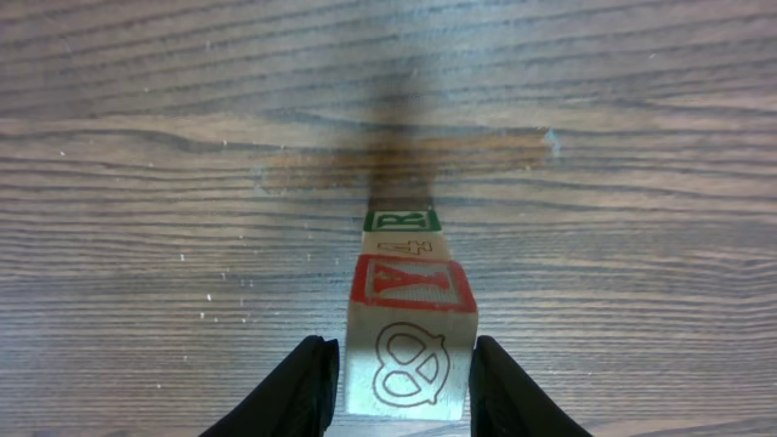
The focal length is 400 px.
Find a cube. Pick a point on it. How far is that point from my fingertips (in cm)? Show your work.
Where the fingertips would meet: pixel (386, 359), depth ≈ 9.5 cm
Cube: pixel (410, 305), depth ≈ 8.9 cm
Forward = object depth - fingertip depth = 8.9 - 9.5 = -0.6 cm
Right of the fingertips ≈ 0.6 cm
Down from the fingertips ≈ -1.4 cm
Total distance = sqrt(forward^2 + right^2 + down^2) = sqrt((-0.6)^2 + 0.6^2 + (-1.4)^2) = 1.6 cm
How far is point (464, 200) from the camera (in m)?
0.17
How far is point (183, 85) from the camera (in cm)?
16.0
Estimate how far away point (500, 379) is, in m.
0.07
